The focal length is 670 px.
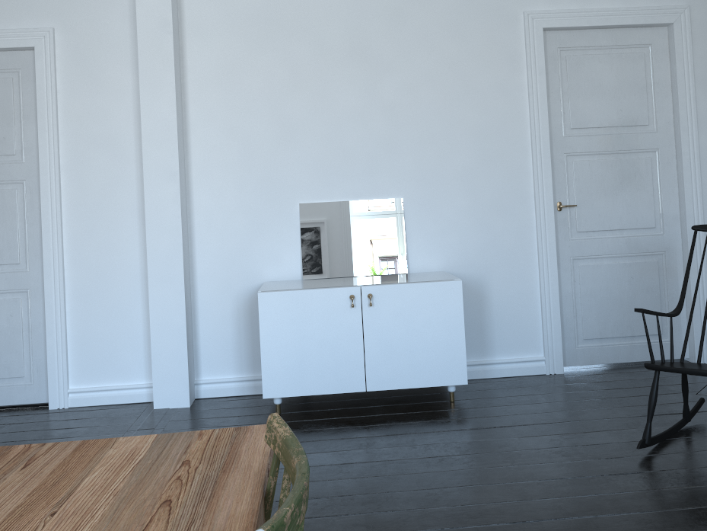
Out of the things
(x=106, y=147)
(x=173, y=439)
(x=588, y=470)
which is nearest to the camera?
(x=173, y=439)

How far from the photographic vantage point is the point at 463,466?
10.4 feet

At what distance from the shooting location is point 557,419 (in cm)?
372

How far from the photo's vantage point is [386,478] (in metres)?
3.08

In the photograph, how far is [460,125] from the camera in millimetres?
4476

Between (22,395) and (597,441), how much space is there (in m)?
3.54

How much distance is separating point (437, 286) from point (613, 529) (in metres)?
1.73

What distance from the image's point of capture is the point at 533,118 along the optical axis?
4468 mm

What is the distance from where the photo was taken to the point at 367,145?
4.45m

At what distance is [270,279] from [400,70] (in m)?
1.65

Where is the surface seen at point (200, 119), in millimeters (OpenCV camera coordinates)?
(-1017, -964, 4379)

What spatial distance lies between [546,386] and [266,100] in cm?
258

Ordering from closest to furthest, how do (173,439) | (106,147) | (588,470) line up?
(173,439) → (588,470) → (106,147)

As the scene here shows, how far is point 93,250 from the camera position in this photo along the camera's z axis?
441cm

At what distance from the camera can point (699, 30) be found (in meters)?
4.51

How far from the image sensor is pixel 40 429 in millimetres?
4057

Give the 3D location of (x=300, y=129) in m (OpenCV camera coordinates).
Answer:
(-0.35, -0.91, 4.42)

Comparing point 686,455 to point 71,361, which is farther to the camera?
point 71,361

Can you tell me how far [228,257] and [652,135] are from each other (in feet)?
9.98

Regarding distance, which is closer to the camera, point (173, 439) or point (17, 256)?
point (173, 439)

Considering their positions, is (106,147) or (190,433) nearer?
(190,433)

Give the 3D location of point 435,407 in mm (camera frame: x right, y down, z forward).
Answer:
(483, 822, 4053)

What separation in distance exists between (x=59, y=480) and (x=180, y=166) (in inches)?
124
